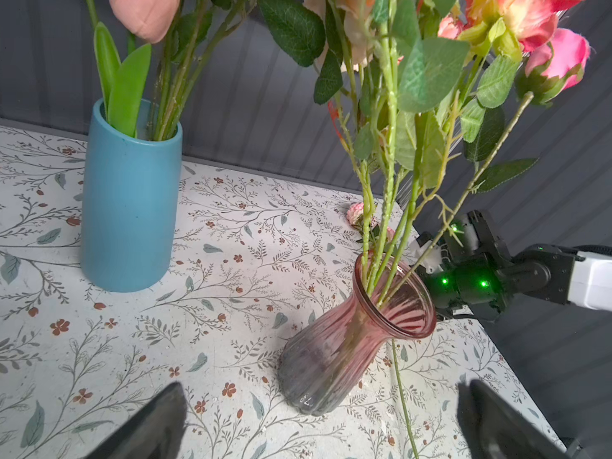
The TCP must translate sideways to align with the blue vase near (132, 173), by 6.8 in to the left.
As shown by the wrist cam, the gripper reaches the tulip near (144, 4) in aim by moving up.
With respect to the gripper tips, the lateral displacement of the tulip near (144, 4) is 4.7 in to the left.
Moving straight along its axis, the tool tip reaches the level of the tulip near (144, 4) after 6.9 in.
Measured from the fingertips, the pink vase near (328, 355) is 9.2 in away.
